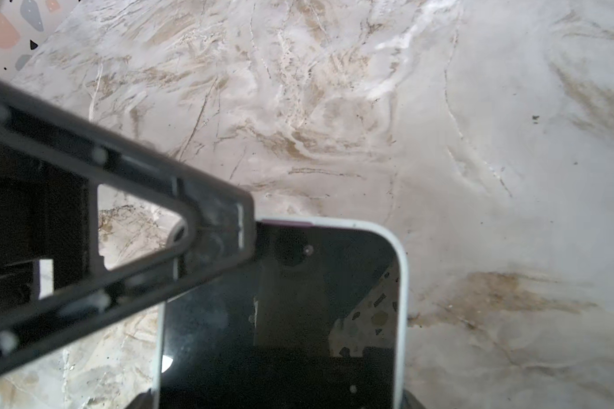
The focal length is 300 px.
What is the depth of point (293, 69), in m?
0.26
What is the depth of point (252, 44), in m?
0.29
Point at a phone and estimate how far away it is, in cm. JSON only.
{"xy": [277, 389], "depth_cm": 8.9}
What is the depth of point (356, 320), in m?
0.09
